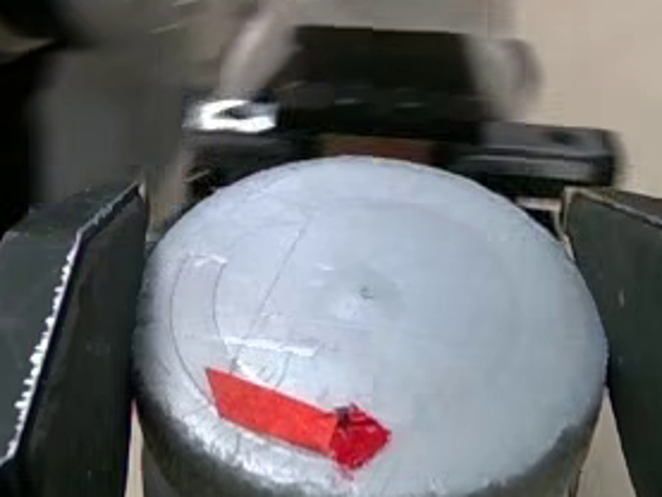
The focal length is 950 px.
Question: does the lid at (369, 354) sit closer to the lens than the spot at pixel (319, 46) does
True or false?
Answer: true

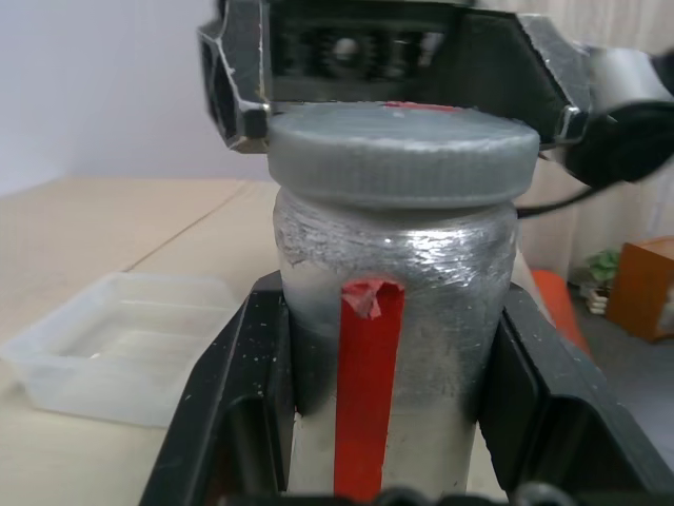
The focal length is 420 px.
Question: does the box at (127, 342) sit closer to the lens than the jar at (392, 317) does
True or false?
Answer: false

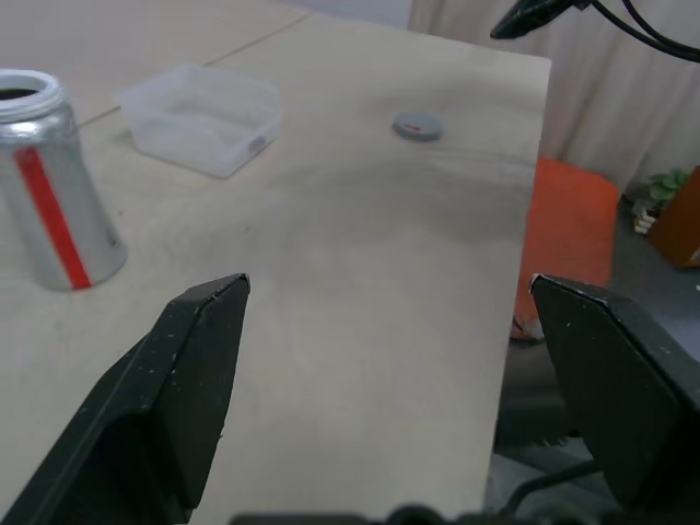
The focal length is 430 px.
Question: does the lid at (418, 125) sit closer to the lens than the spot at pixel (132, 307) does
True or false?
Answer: false

